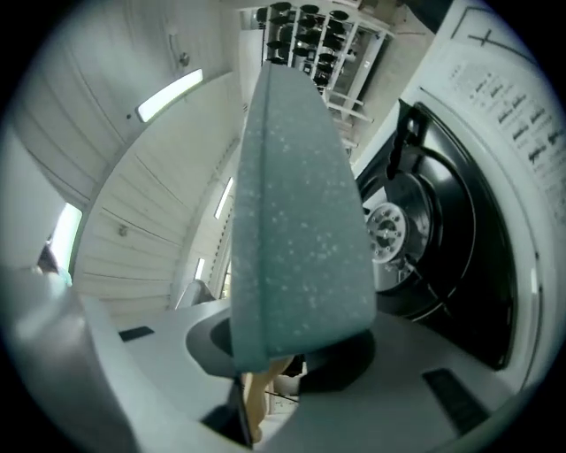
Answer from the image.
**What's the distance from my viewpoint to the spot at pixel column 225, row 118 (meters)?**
approximately 2.64 m

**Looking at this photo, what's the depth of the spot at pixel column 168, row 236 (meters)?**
approximately 1.95 m

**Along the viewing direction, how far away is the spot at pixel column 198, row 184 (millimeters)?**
approximately 2515 mm

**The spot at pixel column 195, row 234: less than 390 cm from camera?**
yes

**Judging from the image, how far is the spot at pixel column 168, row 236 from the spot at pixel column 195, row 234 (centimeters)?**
approximately 58 cm

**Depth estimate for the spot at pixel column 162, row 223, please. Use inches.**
approximately 69 in

